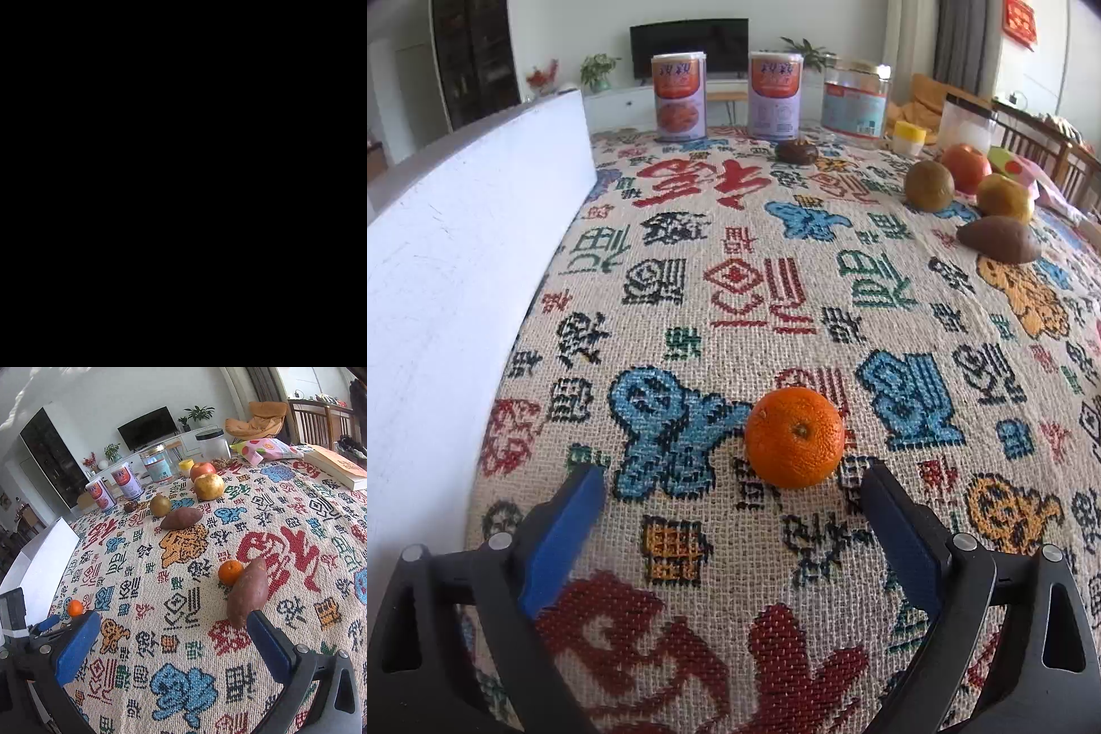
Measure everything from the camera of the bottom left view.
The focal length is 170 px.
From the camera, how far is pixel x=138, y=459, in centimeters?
Approx. 246.4 cm.

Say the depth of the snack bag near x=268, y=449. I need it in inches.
Approx. 15.1 in.

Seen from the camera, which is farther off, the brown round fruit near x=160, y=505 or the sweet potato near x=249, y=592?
The brown round fruit.

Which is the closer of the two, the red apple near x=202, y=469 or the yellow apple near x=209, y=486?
The yellow apple.

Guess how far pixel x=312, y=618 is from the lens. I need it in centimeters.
Approx. 13.8 cm.

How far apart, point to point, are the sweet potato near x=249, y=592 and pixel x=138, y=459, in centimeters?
Approx. 286.9 cm.

